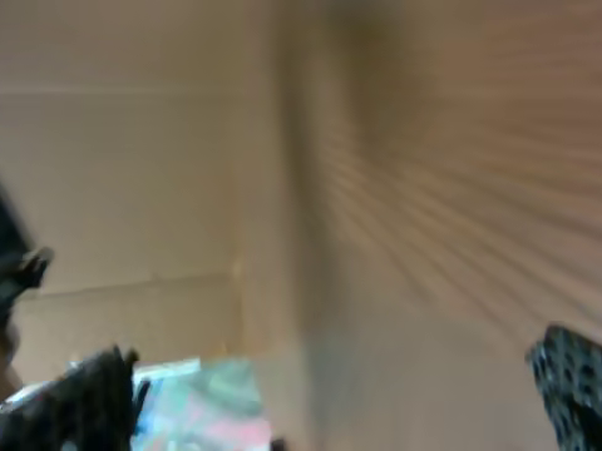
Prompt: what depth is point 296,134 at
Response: Close to 0.419 m.

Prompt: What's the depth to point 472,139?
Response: That's 0.170 m.

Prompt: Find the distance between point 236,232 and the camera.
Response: Depth: 0.899 m.

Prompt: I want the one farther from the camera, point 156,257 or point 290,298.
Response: Point 156,257 is deeper.

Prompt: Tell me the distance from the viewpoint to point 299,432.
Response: Close to 0.512 m.

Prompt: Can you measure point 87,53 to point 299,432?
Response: Close to 0.727 m.

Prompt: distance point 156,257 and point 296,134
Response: About 0.563 m.

